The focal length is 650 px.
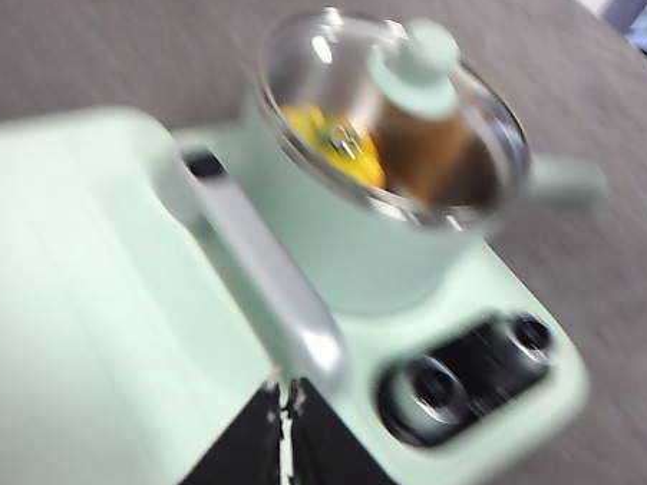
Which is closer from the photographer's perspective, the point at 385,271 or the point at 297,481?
the point at 297,481

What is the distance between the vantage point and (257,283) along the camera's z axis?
27.9 cm

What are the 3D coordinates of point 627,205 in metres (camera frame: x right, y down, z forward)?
(0.294, -0.035, 0.654)

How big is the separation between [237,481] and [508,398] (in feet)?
1.036

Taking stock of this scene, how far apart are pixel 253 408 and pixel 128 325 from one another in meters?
0.192

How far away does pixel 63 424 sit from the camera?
0.247 m

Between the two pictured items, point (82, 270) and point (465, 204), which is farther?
point (465, 204)

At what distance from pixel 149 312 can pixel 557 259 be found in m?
0.388

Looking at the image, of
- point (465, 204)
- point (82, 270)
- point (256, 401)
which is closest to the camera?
point (256, 401)

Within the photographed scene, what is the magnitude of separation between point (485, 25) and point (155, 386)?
0.684m

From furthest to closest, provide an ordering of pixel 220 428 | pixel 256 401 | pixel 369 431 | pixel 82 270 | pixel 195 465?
pixel 369 431, pixel 82 270, pixel 220 428, pixel 256 401, pixel 195 465

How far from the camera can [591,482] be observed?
429 mm

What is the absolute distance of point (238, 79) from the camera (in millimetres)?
575

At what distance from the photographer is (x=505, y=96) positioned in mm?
713

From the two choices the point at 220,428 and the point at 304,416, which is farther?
the point at 220,428

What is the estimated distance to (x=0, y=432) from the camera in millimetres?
237

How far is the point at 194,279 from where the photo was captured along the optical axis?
1.014 ft

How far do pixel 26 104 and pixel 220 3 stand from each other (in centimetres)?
25.0

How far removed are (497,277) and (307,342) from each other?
210 mm

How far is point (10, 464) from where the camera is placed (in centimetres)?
23.2

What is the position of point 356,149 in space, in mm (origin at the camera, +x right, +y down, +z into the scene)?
(18, -52, 366)

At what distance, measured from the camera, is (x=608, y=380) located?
19.39 inches

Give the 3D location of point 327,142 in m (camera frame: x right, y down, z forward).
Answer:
(0.002, -0.056, 0.364)
